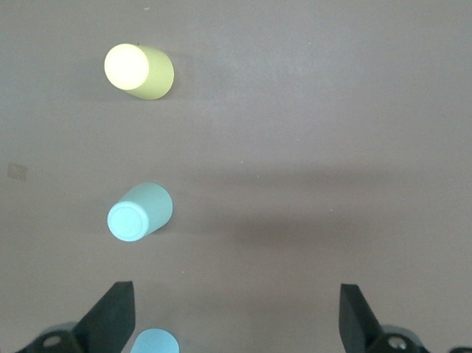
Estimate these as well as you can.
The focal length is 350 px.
Report fingertip-to-light blue cup seen at 144,209 range. Answer in m. Digits only.
0.336

